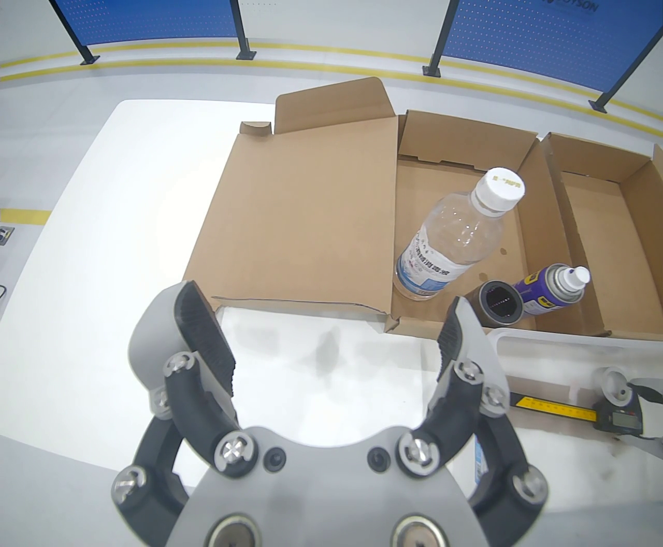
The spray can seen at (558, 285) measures 4.3 centimeters across.
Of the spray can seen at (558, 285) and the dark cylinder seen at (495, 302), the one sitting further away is the dark cylinder.
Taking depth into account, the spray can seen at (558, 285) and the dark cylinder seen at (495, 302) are 5.9 centimeters apart.
